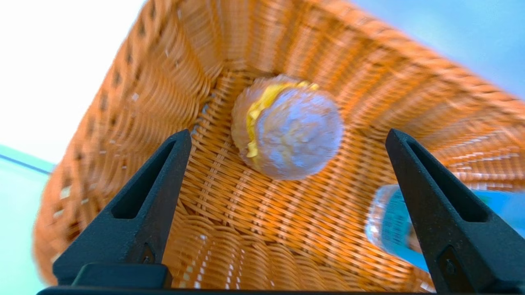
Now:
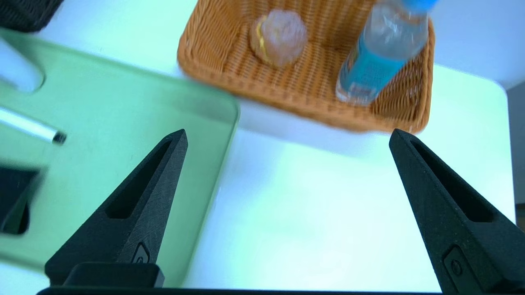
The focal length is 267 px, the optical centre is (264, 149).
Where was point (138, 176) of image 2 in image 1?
on the gripper
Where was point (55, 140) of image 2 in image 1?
out of view
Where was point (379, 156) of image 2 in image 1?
out of view
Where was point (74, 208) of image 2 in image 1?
out of view
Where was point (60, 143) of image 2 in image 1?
out of view
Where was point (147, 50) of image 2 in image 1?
[21, 99]
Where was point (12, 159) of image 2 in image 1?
out of view
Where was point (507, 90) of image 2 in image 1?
out of view
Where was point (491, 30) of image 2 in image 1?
out of view
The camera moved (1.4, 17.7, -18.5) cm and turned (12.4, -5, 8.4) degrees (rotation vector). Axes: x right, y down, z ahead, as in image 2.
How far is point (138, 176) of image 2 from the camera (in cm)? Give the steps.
Same point in image 1: it moves with the camera, so can't triangulate
Depth by eye ≈ 8.8 cm
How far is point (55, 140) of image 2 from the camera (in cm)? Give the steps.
Same point in image 1: out of view, so can't triangulate
Depth by eye ≈ 32.1 cm
